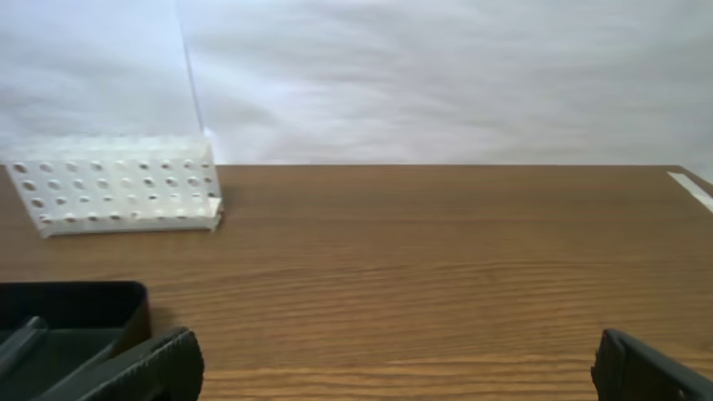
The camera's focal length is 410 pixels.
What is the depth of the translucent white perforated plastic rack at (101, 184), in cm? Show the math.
Actual size ~ 9.9 cm
Edge pixels: (110, 137), (114, 230)
Size in pixels = sqrt((114 - 110)**2 + (230 - 137)**2) = 93 px
Distance from the camera = focal length * actual size / size in pixels = 410 * 9.9 / 93 = 43.6 cm
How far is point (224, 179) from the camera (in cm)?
56.2
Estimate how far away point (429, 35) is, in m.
0.543
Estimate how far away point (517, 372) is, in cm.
30.6
